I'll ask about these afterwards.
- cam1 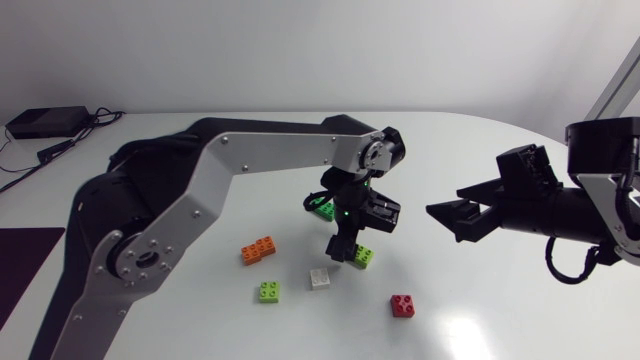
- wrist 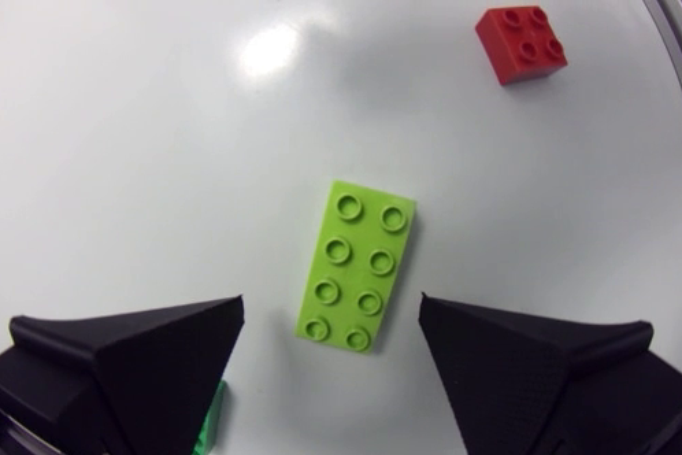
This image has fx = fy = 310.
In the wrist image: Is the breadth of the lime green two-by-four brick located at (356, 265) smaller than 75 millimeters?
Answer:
Yes
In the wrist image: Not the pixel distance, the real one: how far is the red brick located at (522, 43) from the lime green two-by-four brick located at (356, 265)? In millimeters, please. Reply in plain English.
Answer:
Estimated: 115 millimeters.
